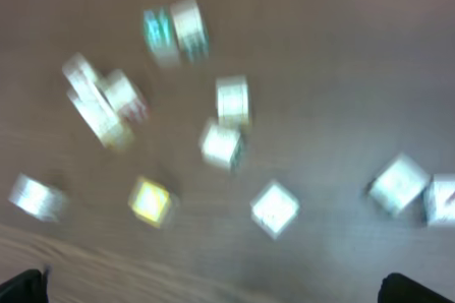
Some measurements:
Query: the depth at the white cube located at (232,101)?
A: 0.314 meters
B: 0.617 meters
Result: A: 0.314 meters
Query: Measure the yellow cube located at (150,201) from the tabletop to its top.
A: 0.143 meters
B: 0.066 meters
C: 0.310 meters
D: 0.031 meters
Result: D: 0.031 meters
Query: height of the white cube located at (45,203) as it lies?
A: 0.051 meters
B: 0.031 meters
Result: B: 0.031 meters
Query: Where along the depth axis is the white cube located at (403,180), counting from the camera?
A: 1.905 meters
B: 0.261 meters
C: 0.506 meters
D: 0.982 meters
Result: B: 0.261 meters
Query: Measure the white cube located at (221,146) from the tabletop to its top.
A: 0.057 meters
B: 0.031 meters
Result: B: 0.031 meters
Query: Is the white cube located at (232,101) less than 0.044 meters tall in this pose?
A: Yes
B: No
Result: A: Yes
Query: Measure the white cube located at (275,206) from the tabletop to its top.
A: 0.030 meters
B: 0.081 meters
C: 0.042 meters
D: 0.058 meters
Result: A: 0.030 meters
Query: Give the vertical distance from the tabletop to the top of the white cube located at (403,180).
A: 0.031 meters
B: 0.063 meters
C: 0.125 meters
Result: A: 0.031 meters
